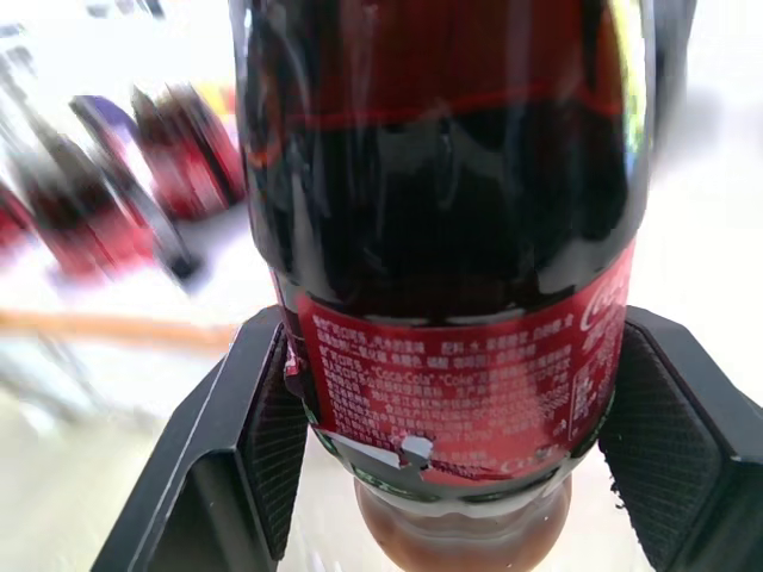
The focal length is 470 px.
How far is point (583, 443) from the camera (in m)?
0.068
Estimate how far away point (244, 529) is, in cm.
6.2
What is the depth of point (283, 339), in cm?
7.3
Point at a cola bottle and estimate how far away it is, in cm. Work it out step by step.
Position in the image: (414, 381)
Edge pixels: (275, 286), (626, 286)
Size in the image = 626 − 275 = 351 px
Physical size ≈ 4.4 cm
Depth = focal length × physical size ÷ size in the image = 470 × 4.4 ÷ 351 = 5.9 cm
